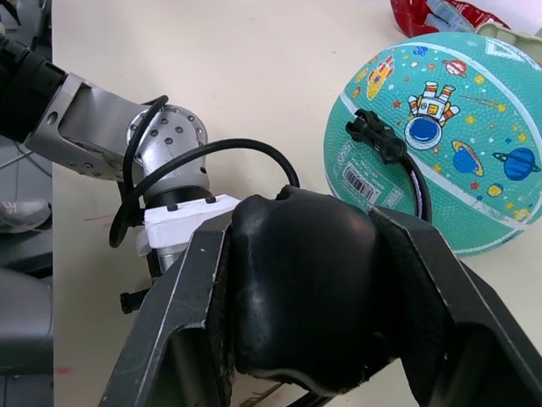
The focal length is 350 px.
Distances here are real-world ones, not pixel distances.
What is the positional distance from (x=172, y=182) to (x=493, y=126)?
0.195m

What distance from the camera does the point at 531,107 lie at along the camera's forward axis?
190 millimetres

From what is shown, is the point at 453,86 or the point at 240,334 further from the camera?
the point at 453,86

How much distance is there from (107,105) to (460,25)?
62.7 cm

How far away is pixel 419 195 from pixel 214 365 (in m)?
0.152

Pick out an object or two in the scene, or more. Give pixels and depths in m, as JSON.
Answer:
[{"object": "fitting", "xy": [370, 134], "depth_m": 0.183}, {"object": "black handle", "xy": [303, 285], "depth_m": 0.070}]

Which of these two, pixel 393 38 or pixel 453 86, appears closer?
pixel 453 86

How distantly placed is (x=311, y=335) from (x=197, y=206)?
0.410ft

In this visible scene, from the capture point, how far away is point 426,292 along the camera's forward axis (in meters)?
0.064

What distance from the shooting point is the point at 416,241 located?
7.0 centimetres

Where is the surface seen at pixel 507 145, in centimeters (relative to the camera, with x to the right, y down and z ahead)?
(13.2, -3.2, 18.8)

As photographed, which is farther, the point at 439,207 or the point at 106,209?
the point at 106,209

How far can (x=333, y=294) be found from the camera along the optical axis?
0.228 feet

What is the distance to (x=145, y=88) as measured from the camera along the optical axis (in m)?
0.419

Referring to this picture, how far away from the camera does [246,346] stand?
0.067 m

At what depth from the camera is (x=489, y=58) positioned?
0.199 metres

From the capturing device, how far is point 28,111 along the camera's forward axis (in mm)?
211

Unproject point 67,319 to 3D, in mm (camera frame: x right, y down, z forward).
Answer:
(-138, 78, 232)
